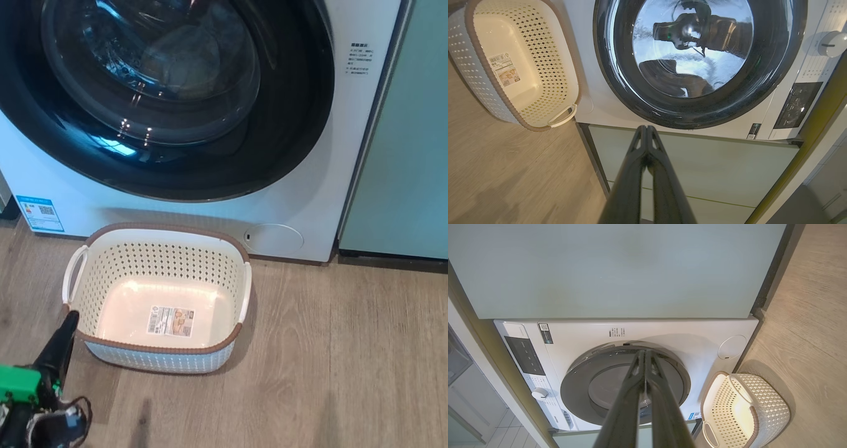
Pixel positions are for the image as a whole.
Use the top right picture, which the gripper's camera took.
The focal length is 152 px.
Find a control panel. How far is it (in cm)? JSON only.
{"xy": [797, 106], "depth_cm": 41.1}
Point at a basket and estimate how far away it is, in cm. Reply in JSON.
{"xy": [542, 62], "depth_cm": 47.1}
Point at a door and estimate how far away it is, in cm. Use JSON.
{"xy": [775, 71], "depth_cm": 35.2}
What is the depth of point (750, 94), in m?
0.393
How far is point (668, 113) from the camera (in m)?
0.479
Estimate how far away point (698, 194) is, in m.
0.739
